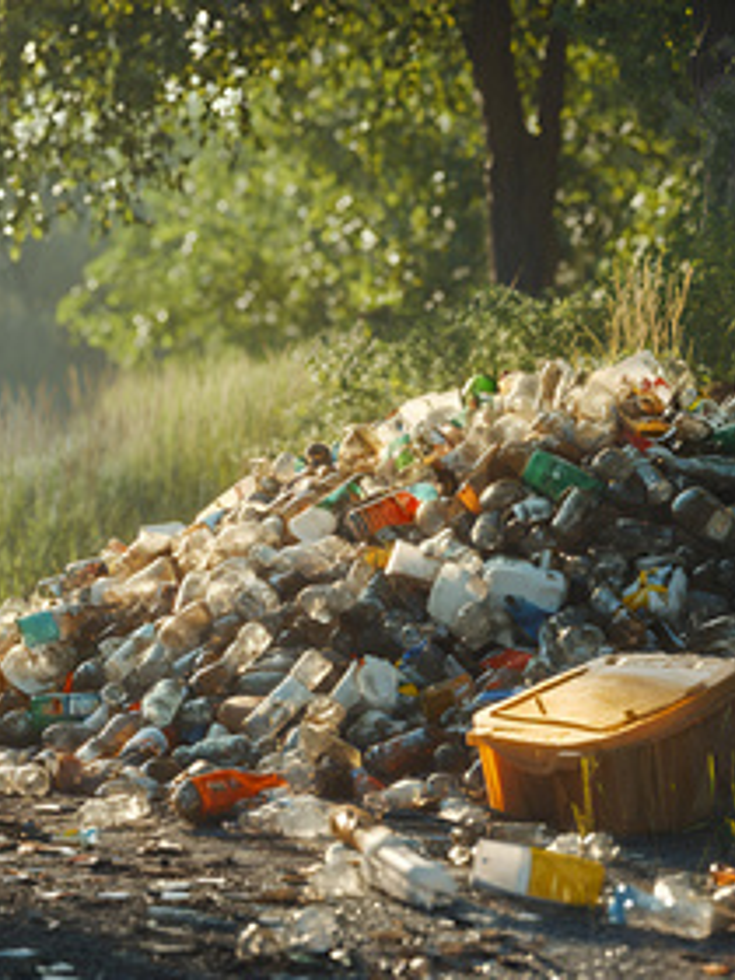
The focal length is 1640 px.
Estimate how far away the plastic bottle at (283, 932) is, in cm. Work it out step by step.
Edge pixels: (238, 937), (341, 932)
Real span ≈ 26.1 cm
Apparent span = √((341 - 238)² + (937 - 932)²) = 103 px
Distance = focal length × real span / apparent span = 1640 × 26.1 / 103 = 415.6 cm
